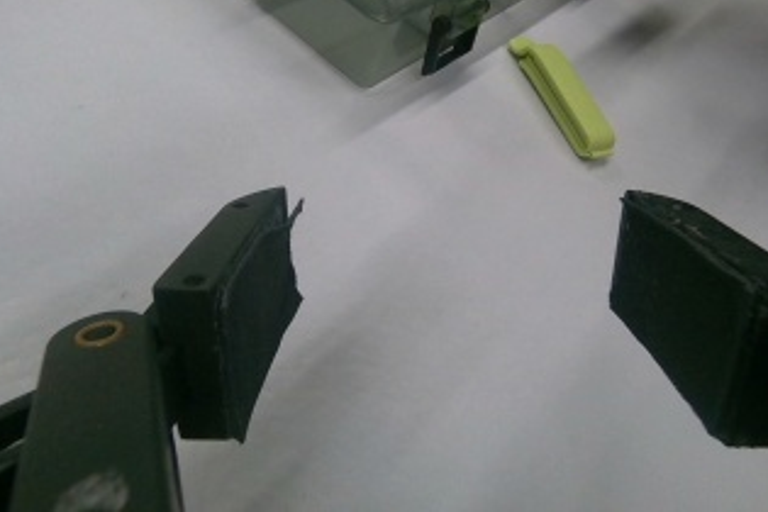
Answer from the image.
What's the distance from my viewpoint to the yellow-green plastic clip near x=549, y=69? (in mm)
~209 mm.
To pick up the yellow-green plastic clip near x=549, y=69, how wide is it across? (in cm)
~1.6 cm.
